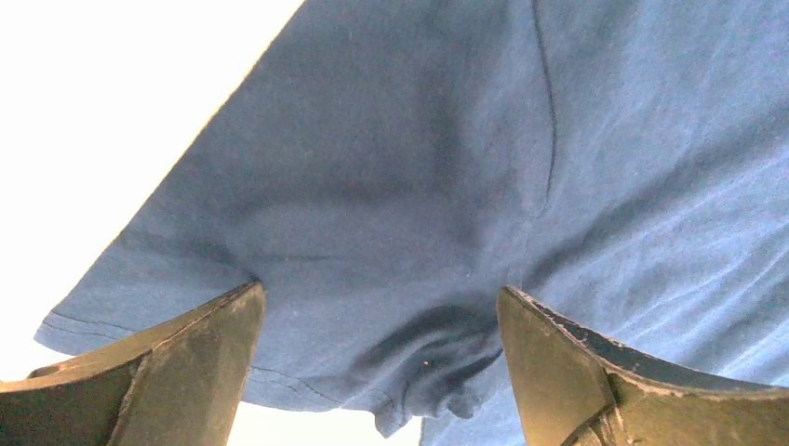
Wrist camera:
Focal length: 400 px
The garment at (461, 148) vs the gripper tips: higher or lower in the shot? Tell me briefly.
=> In the shot, the garment at (461, 148) appears higher than the gripper tips.
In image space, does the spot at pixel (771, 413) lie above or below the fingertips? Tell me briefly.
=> The spot at pixel (771, 413) appears below the fingertips in the frame.
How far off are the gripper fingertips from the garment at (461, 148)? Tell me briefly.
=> Around 5.9 cm to the garment.
